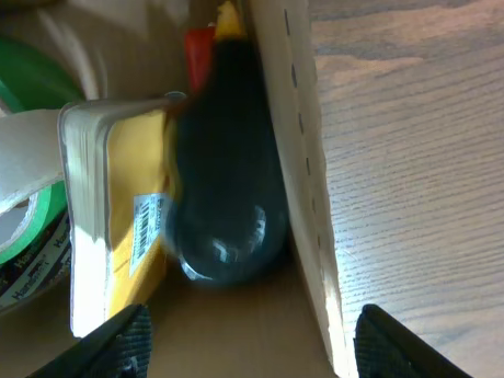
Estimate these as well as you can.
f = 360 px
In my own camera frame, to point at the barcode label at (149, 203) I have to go up.
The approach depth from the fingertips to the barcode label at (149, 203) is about 4cm.
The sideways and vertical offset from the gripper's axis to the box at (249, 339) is 0cm right and 3cm down.
